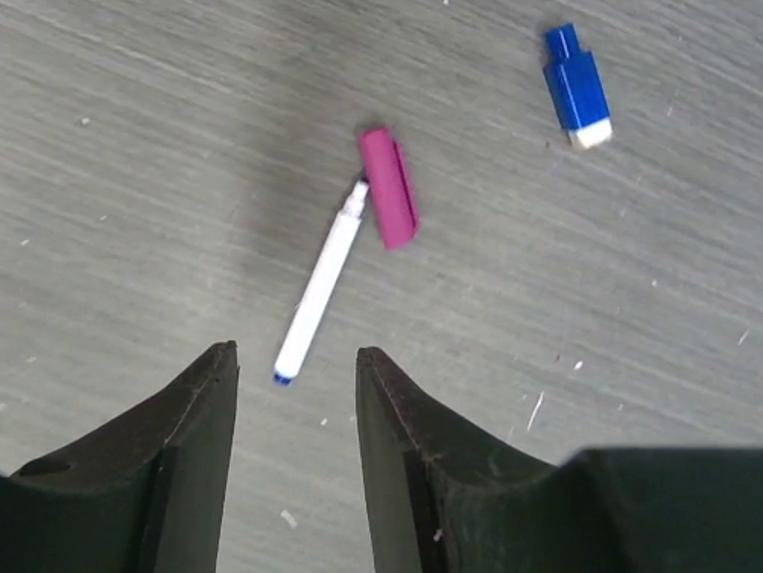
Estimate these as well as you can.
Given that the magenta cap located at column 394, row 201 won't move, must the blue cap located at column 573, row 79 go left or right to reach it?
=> left
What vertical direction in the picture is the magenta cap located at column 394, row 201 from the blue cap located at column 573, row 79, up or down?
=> down
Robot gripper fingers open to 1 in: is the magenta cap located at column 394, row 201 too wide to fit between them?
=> no
